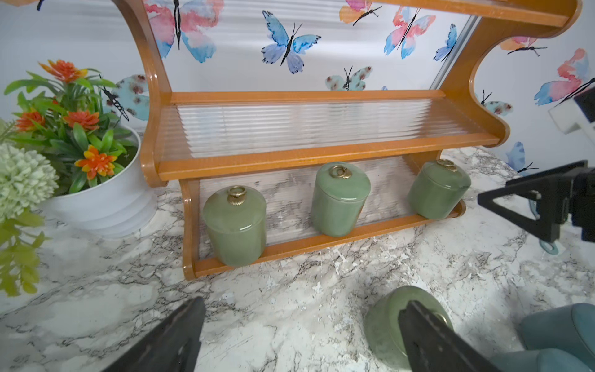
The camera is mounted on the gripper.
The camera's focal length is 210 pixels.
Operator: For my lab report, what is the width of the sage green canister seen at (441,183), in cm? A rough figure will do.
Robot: 8 centimetres
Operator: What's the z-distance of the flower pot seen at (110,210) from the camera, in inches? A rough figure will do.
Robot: 10 inches
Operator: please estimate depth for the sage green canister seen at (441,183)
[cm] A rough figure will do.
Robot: 33 centimetres
